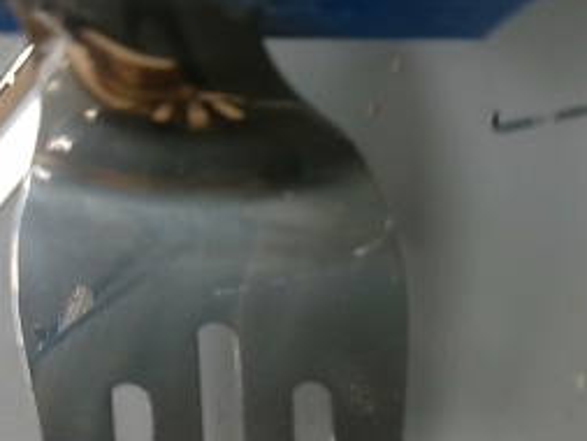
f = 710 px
From where this photo was taken, how far away is the surface at <578, 428>?
[A] 14.9 cm
[B] 8.3 cm
A
In three-dimensional space, how far apart are the surface at <441, 131> and the surface at <379, 131> (cm)?
1.2 cm
Looking at this photo, what's the depth of the surface at <564, 5>?
[A] 21.4 cm
[B] 12.6 cm
B
i need the depth for the surface at <441, 131>
[A] 6.9 cm
[B] 13.1 cm
B
I'd like to know the distance between the surface at <19, 135> and the surface at <564, 5>.
[A] 10.1 cm
[B] 19.9 cm
A
What's the distance to the surface at <469, 103> from the camera position?
[A] 13.0 cm
[B] 8.2 cm
A
